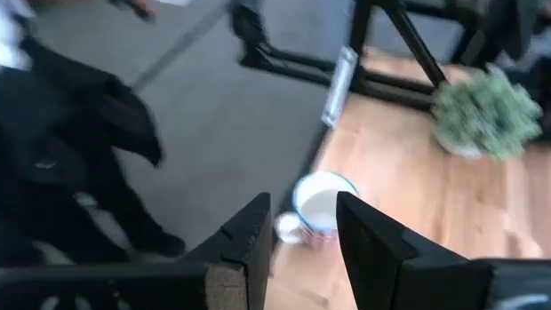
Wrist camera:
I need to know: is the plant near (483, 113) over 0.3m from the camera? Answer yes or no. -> yes
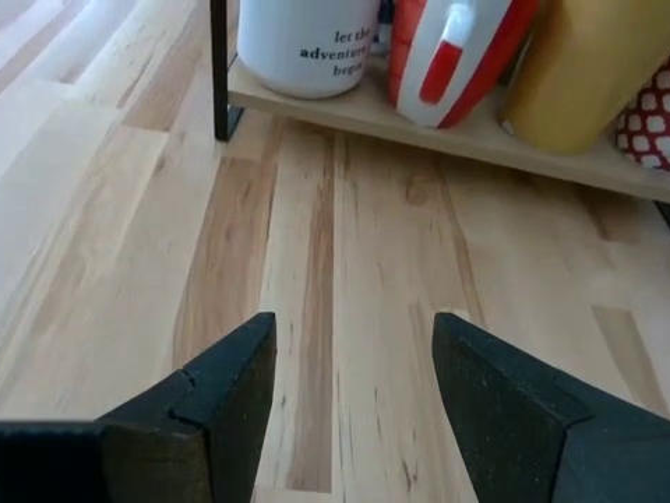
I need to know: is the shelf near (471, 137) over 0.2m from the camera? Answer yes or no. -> yes
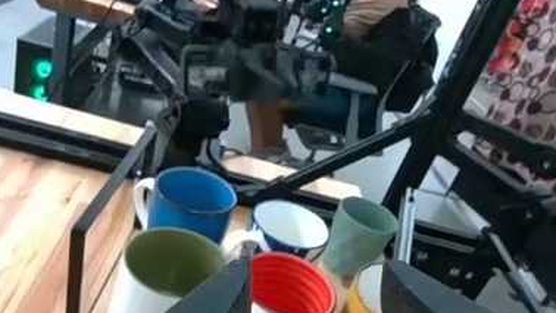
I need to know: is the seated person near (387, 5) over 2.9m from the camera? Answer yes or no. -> no
